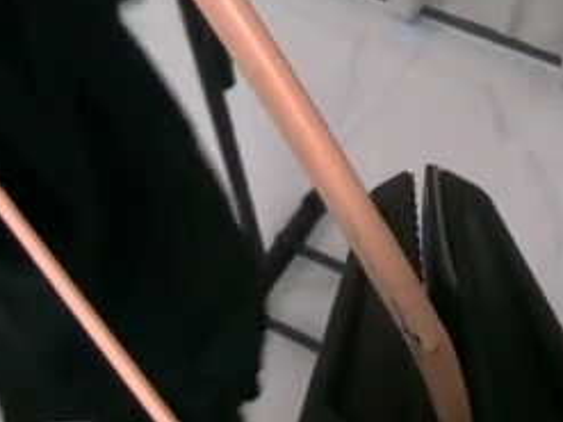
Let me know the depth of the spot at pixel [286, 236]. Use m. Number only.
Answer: 1.26
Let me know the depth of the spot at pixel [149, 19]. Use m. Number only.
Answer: 1.63
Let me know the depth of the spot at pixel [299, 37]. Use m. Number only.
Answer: 1.57
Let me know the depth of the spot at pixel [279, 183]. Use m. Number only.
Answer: 1.37
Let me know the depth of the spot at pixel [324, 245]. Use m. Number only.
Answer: 1.28
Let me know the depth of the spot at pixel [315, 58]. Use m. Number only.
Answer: 1.54
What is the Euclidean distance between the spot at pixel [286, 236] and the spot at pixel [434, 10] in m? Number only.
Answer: 0.63
